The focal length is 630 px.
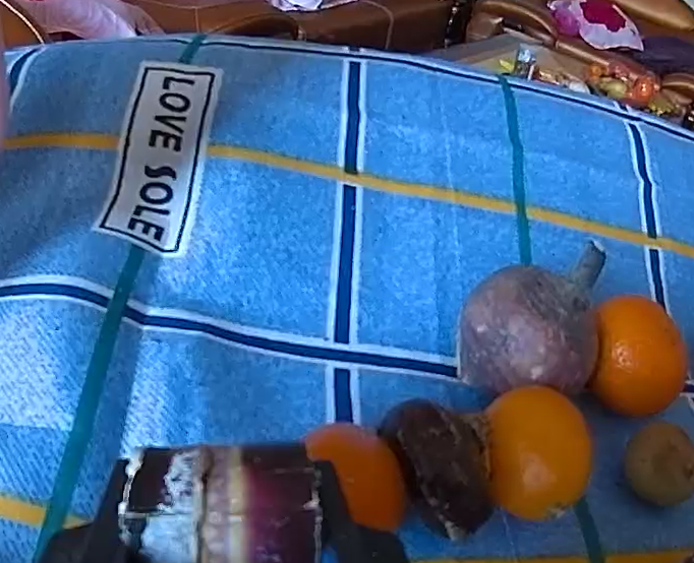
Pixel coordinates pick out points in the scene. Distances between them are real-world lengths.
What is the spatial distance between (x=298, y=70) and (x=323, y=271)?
106 mm

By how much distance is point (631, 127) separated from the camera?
31.0 cm

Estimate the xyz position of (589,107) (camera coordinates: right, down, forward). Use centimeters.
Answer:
(13.5, -9.4, 31.2)

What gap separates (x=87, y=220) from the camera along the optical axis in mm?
216

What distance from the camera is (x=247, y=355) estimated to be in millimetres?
198

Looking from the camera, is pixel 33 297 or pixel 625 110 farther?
pixel 625 110

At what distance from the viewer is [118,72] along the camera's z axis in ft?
0.828

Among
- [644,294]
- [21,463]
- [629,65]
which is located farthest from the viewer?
[629,65]

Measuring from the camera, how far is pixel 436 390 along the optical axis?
20.8 centimetres

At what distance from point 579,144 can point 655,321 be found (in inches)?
4.77

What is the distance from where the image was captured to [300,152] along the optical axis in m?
0.253

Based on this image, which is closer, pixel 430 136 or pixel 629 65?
pixel 430 136

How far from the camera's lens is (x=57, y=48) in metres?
0.259

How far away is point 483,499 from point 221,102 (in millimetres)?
190

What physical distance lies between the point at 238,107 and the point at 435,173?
0.291ft

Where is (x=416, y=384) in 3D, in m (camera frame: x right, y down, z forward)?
(0.024, 0.035, 0.209)

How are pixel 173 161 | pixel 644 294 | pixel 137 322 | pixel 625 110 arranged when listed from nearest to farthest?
1. pixel 137 322
2. pixel 173 161
3. pixel 644 294
4. pixel 625 110

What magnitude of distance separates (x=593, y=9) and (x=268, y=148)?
3451 mm

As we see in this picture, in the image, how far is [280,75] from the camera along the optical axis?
0.892 ft

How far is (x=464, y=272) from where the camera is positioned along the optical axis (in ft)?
0.814

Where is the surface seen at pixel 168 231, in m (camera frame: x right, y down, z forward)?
(-0.067, -0.020, 0.229)

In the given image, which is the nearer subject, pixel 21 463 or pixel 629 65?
pixel 21 463

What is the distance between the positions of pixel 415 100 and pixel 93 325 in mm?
181
